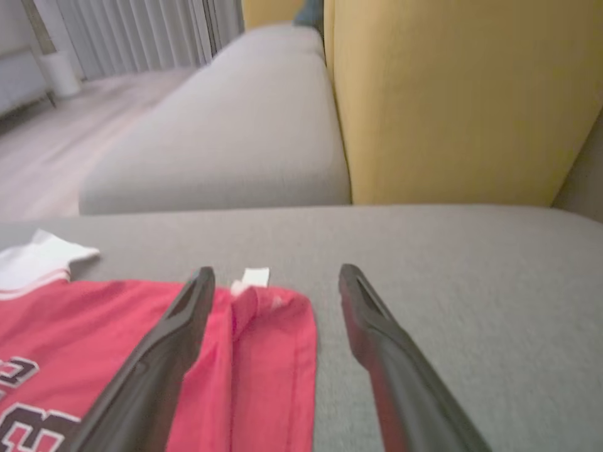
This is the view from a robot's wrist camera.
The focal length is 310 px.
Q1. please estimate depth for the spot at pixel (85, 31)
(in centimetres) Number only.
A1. 322

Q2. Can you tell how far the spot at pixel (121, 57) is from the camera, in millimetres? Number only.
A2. 3374

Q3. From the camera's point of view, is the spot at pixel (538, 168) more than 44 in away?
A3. no

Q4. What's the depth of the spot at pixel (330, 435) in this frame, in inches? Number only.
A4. 8

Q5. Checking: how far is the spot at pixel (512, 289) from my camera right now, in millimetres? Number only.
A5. 289

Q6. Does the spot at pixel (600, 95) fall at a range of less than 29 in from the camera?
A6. yes

